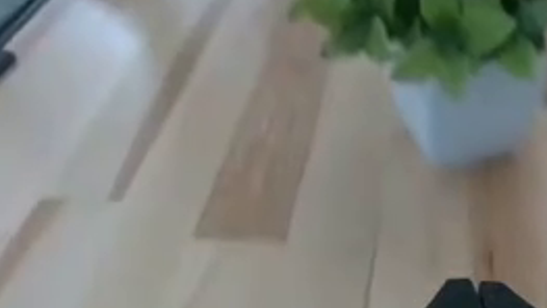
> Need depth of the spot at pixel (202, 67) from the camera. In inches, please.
approximately 18.3 in
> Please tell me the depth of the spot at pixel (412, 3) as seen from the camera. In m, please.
approximately 0.280 m
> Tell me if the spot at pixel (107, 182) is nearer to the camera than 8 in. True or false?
false
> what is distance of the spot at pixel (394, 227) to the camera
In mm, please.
approximately 326 mm
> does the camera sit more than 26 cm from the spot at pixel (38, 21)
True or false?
true
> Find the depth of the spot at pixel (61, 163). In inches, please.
approximately 15.8 in
